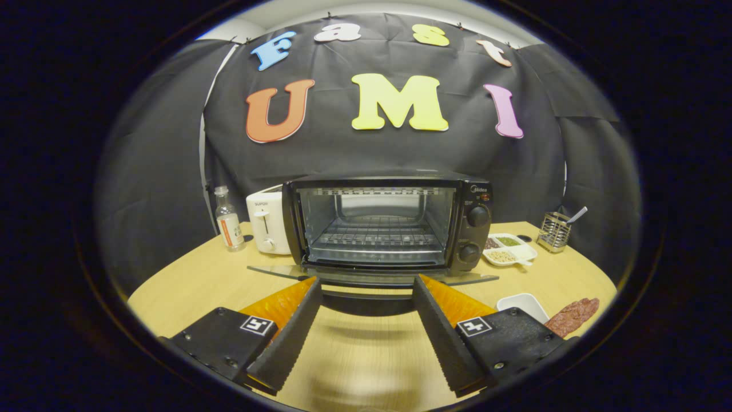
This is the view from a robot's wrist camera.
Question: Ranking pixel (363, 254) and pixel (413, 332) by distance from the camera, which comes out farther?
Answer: pixel (363, 254)

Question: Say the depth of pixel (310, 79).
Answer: 21 inches

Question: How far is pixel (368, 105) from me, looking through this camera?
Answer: 23 inches

